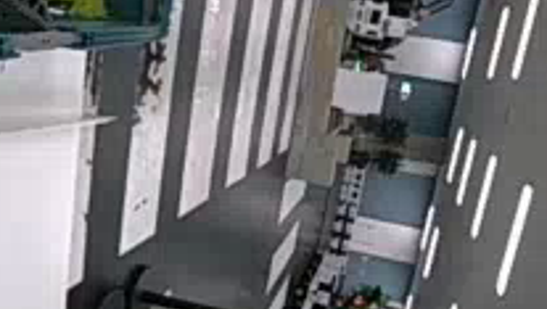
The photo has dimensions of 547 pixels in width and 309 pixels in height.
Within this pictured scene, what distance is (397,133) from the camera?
14627mm

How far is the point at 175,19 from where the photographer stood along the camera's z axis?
2.780 meters

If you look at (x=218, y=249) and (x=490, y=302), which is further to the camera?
(x=490, y=302)

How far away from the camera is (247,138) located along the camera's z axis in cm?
460.3

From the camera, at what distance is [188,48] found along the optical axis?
302.3 cm

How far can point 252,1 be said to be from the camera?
12.980 ft

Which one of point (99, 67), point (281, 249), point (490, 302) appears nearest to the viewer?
point (99, 67)

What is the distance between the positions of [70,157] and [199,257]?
11.005 ft

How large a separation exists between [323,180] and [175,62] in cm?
413.0

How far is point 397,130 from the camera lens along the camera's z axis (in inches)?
576.00

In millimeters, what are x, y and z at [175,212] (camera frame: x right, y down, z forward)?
(-563, 338, 3277)

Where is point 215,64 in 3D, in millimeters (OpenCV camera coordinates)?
(-350, -533, 3483)

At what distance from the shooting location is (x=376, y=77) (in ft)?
28.852

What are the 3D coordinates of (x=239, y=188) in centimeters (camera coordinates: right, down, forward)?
(-28.2, 28.6, 467.1)

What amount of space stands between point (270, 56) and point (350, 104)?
4.221 metres

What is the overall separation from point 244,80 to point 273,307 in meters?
4.512

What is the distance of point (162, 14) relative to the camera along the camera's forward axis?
437 millimetres

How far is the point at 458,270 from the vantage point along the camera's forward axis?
29.236 feet

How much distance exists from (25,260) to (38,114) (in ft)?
0.511

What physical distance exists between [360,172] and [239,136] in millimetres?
10968

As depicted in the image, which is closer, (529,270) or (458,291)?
(529,270)

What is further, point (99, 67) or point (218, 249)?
point (218, 249)

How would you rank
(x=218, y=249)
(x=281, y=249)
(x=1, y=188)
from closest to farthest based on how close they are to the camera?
(x=1, y=188)
(x=218, y=249)
(x=281, y=249)
